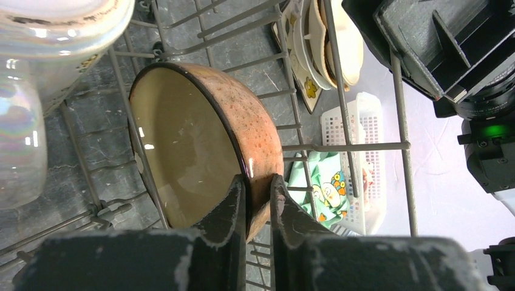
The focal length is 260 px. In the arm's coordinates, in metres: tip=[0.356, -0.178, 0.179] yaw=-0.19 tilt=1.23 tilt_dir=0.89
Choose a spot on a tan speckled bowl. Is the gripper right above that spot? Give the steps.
Tan speckled bowl: pixel (209, 137)
Where the gripper would land: (160, 178)
Gap right in the image ≈ 0.009 m
Gap up in the image ≈ 0.029 m
Image right, in the arm's axes = (cos(yaw), sin(yaw)) = (cos(-0.19), sin(-0.19)) = (0.982, -0.189)
Image up, in the arm's axes = (-sin(yaw), cos(yaw)) = (0.189, 0.982)
Move = gap right × image right + gap up × image up = 0.009 × (0.982, -0.189) + 0.029 × (0.189, 0.982) = (0.014, 0.027) m
Goal = tip + move = (0.356, -0.178) + (0.014, 0.027) = (0.370, -0.151) m
Distance to move = √(0.014² + 0.027²) = 0.030 m
Lined up (within 0.02 m)? 0.030 ≥ 0.02, so no
